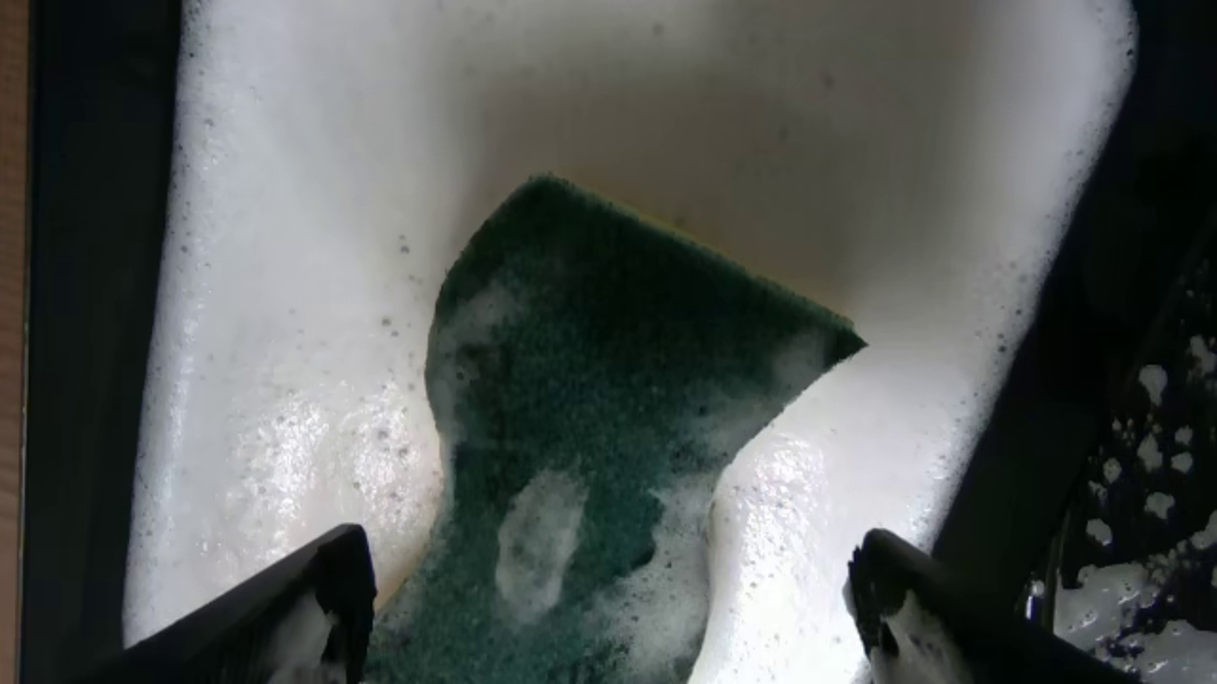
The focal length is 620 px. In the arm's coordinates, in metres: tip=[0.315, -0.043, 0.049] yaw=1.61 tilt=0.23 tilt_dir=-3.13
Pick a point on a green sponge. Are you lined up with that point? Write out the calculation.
Green sponge: at (622, 354)
Spot straight below the gripper: (607, 509)
Offset right in the image ≈ 0.002 m
Offset up in the image ≈ 0.029 m
Image right, in the arm's axes = (cos(yaw), sin(yaw)) = (cos(1.61), sin(1.61)) = (-0.039, 0.999)
Image up, in the arm's axes = (-sin(yaw), cos(yaw)) = (-0.999, -0.039)
Move = offset right * image right + offset up * image up = 0.002 * (-0.039, 0.999) + 0.029 * (-0.999, -0.039) = (-0.029, 0.001) m
New position = tip + move = (0.315, -0.043) + (-0.029, 0.001) = (0.286, -0.042) m
Length of the move = sqrt((-0.029)^2 + 0.001^2) = 0.029 m
Lined up (within 0.02 m)? 0.029 >= 0.02, so no
